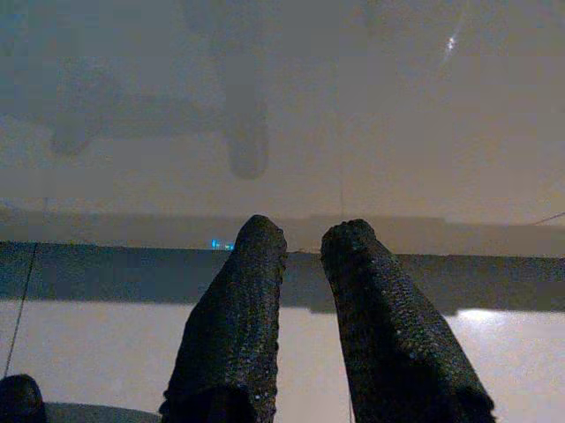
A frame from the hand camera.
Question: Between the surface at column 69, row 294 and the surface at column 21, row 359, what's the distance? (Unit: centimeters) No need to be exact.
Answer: Somewhere around 12 centimeters.

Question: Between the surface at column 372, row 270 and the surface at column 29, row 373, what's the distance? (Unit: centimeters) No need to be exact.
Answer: Somewhere around 69 centimeters.

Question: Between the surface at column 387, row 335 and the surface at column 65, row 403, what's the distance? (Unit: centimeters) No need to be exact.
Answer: Somewhere around 67 centimeters.

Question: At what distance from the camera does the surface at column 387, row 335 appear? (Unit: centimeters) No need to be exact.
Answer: I'd estimate 6 centimeters.

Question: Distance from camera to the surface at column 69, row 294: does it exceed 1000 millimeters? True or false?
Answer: false

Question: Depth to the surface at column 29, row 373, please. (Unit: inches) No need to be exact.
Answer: That's 22 inches.

